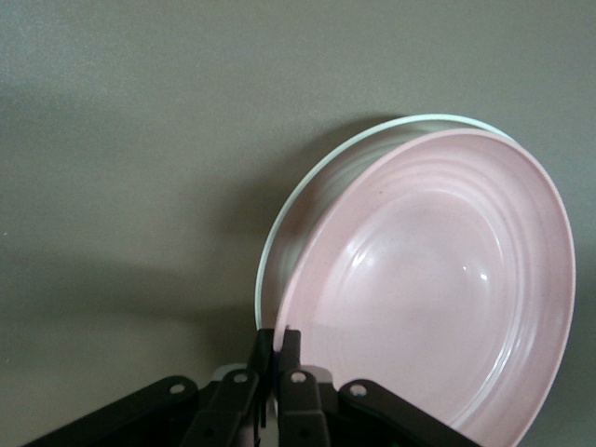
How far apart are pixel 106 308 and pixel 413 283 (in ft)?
0.58

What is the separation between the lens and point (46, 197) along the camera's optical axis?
0.17m

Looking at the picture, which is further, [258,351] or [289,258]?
[289,258]

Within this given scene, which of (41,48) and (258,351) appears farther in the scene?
(41,48)

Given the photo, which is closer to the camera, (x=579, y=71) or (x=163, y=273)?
(x=163, y=273)

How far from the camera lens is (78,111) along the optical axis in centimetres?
16.9

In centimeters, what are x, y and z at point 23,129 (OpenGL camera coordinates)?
(-12.8, 4.5, -16.5)

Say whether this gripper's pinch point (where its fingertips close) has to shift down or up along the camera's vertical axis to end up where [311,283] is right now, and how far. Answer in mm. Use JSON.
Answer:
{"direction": "up", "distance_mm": 32}

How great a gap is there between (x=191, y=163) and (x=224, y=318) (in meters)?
0.09

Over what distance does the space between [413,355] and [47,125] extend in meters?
0.23

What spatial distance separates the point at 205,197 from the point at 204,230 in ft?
0.06

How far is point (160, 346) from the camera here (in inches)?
8.14

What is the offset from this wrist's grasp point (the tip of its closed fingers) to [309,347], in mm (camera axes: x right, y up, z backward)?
(15, -2, -29)

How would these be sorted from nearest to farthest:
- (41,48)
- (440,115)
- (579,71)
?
(41,48) < (440,115) < (579,71)

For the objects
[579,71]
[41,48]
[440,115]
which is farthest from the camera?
[579,71]

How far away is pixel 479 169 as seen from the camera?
0.673 ft

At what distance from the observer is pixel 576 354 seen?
289 mm

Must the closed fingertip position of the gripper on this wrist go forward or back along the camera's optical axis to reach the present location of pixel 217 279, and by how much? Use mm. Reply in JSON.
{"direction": "forward", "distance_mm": 41}

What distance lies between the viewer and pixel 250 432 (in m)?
0.11

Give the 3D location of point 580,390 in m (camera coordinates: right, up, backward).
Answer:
(0.234, -0.137, -0.300)

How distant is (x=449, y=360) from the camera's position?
0.23 metres

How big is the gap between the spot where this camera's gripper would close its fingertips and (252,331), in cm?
5.7

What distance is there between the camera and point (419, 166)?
0.647ft

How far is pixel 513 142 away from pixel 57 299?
261 millimetres

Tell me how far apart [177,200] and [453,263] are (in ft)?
0.54

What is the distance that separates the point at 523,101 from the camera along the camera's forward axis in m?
0.23

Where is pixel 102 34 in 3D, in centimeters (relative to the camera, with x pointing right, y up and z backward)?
(-9.1, 8.8, -16.4)
